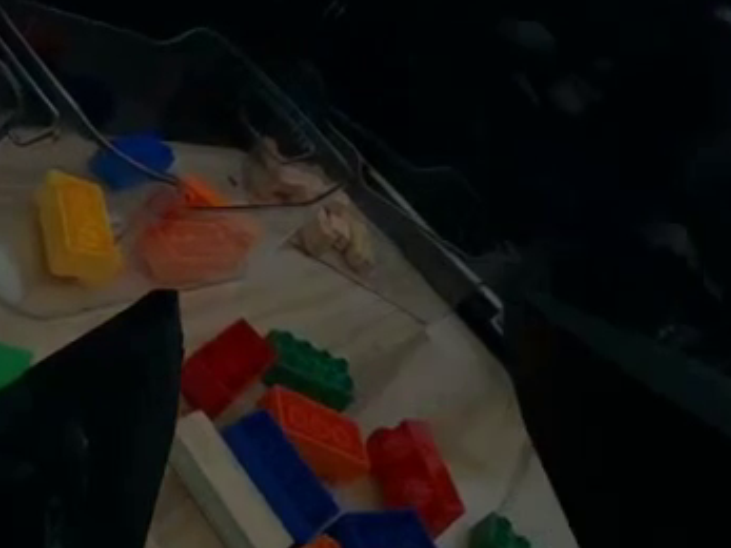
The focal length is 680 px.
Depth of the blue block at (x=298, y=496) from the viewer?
In this image, the depth of the blue block at (x=298, y=496) is roughly 0.335 m.
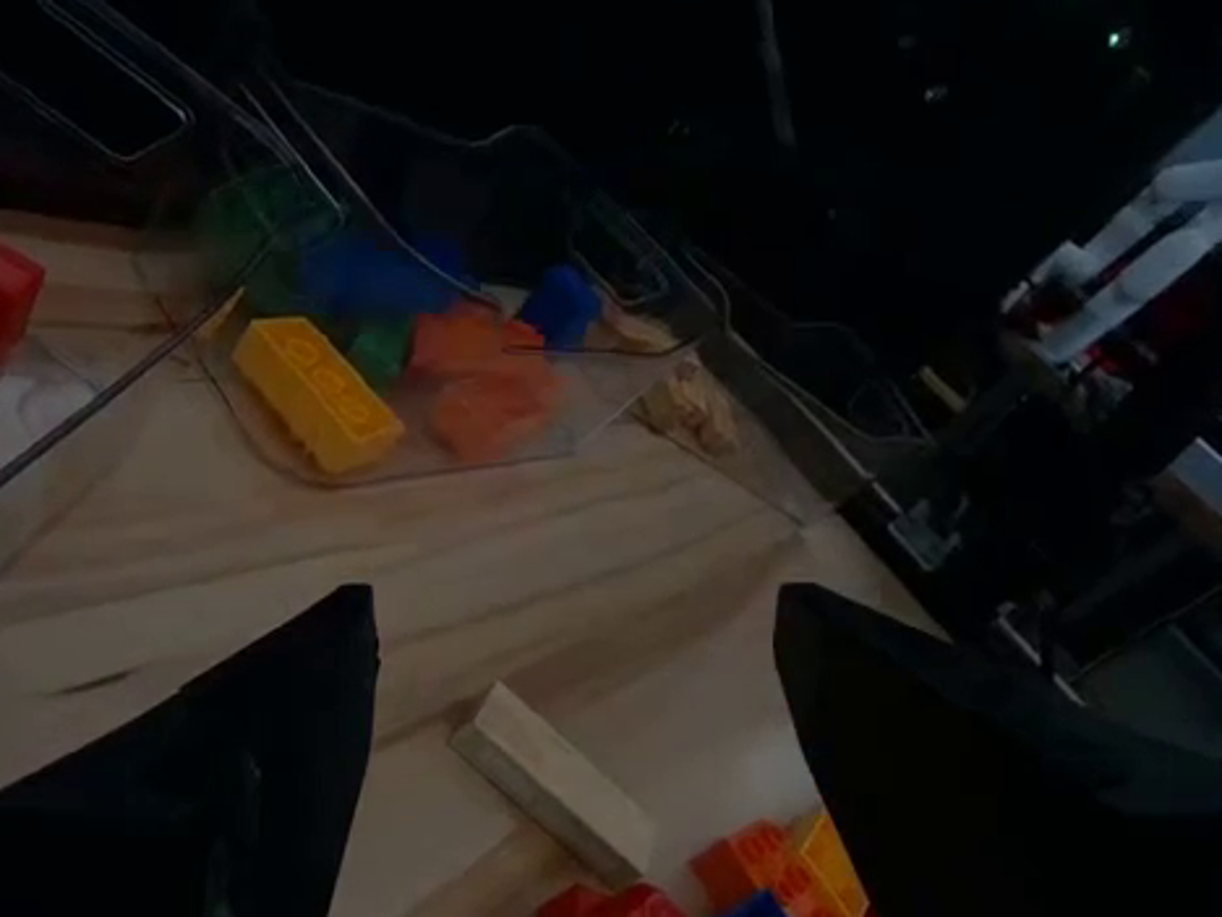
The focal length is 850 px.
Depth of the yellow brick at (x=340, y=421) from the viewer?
In this image, the depth of the yellow brick at (x=340, y=421) is roughly 0.329 m.
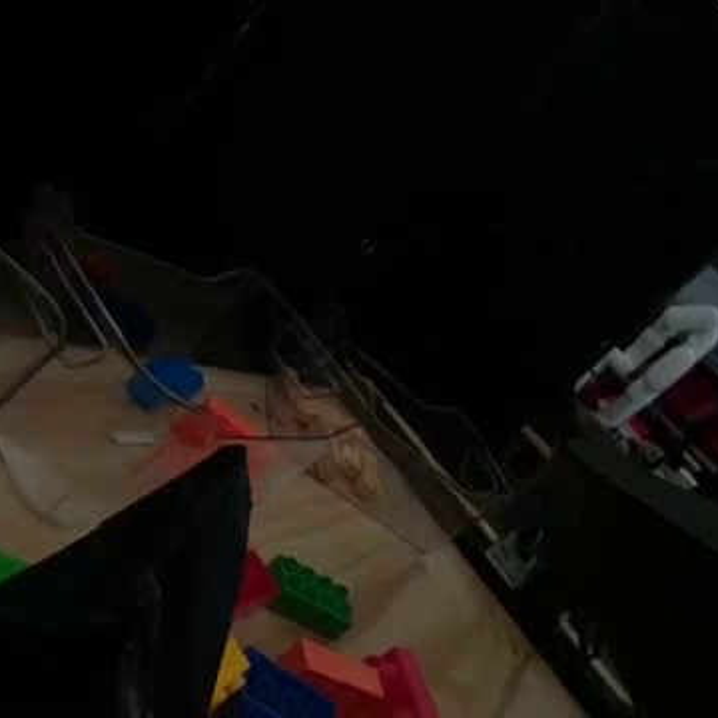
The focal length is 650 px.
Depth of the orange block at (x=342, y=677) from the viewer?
In this image, the depth of the orange block at (x=342, y=677) is roughly 0.373 m.
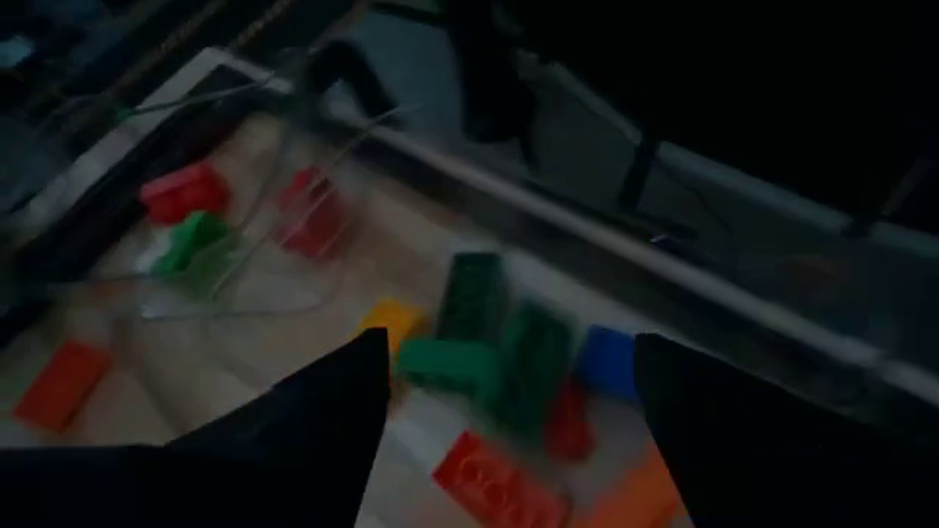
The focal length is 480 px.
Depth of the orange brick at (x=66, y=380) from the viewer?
In this image, the depth of the orange brick at (x=66, y=380) is roughly 0.365 m.
